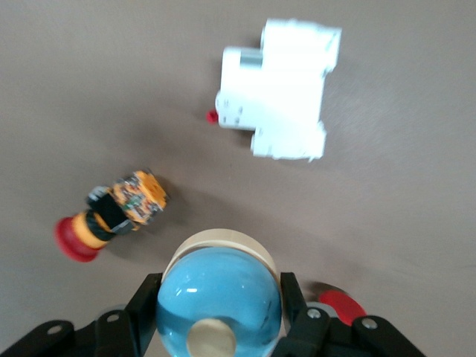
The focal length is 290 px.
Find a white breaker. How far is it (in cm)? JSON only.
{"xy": [270, 94], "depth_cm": 17.0}
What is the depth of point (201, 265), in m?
0.125
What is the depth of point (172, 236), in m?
0.232
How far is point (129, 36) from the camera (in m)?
0.200
